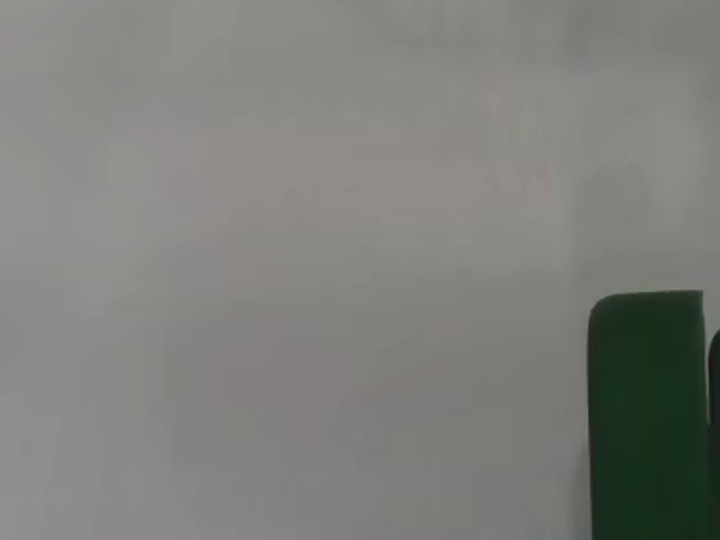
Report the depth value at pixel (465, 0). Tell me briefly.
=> Maybe 0.332 metres.
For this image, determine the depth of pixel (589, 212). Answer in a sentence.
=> That's 0.304 metres.
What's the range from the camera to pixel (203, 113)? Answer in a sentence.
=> I'd estimate 0.370 metres.
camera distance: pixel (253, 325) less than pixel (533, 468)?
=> No.
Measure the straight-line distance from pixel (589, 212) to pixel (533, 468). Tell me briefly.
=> About 0.068 metres apart.
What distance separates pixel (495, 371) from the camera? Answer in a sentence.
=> It's roughly 0.307 metres from the lens.
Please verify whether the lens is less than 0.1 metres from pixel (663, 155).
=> No.
